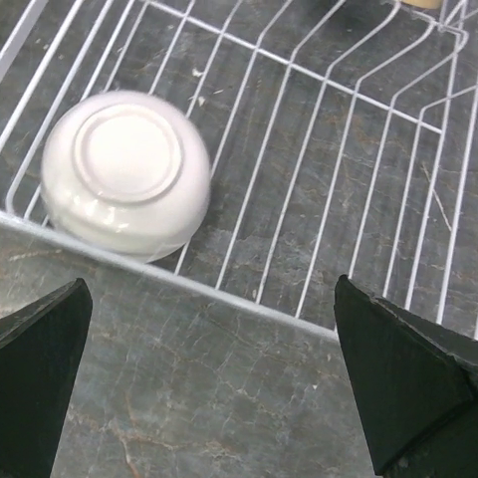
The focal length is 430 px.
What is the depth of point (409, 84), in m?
0.393
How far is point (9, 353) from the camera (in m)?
0.090
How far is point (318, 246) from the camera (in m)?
0.337
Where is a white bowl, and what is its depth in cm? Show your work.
Location: (126, 171)
Opposite edges: (44, 143), (208, 201)
Apparent span = √((208 − 44)² + (201 − 143)²) = 174 px
True span ≈ 10.0 cm
Depth = focal length × true span / apparent span = 430 × 10.0 / 174 = 24.7 cm
